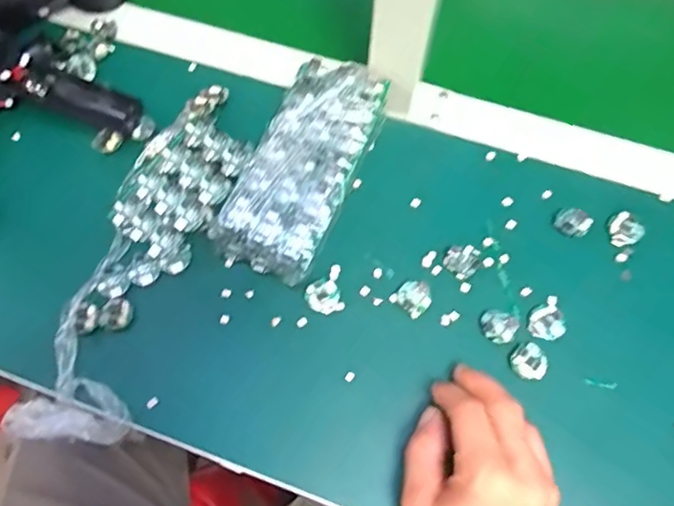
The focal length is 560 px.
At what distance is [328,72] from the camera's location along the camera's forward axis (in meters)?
0.439

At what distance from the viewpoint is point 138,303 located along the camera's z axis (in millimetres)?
411

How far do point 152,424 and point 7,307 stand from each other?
221 millimetres

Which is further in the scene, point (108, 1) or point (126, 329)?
point (108, 1)

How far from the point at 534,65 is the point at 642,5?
18.5 centimetres

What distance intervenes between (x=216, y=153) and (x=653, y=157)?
13.97 inches

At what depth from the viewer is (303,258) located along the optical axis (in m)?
0.394

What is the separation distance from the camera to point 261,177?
0.405 meters

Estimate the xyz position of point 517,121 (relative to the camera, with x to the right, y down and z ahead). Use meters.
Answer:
(0.154, -0.112, 0.479)

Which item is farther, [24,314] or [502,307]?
[24,314]

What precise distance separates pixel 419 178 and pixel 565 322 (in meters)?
0.154

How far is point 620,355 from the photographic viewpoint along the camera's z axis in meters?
0.409

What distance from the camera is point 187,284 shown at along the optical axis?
41.8 cm

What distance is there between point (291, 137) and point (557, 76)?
27.45 inches

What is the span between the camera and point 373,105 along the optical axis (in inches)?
16.85

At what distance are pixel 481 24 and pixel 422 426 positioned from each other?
77.0 centimetres

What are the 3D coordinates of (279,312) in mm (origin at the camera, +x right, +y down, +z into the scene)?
(-43, 43, 414)

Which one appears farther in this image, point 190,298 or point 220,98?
point 220,98

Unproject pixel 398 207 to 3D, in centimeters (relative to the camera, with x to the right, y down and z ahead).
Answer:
(4.8, -3.6, 44.6)

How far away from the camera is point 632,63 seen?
910mm

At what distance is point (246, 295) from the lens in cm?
41.7
